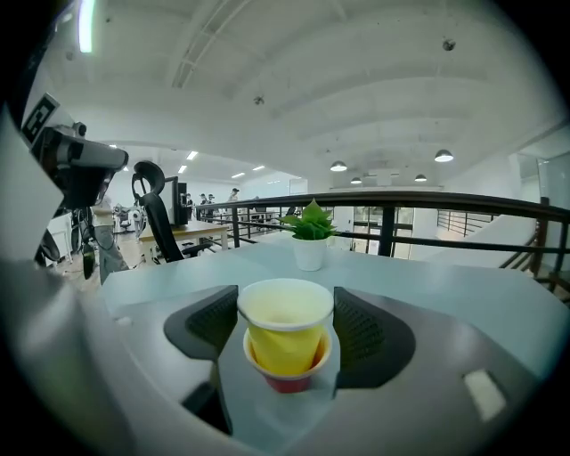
Query: Is a plant in the frame?
Result: Yes
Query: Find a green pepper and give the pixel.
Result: Not found
Query: When you look at this picture and think about how far things are from the camera, which would you say is nearer, point 346,195 or point 254,118?
Result: Point 346,195
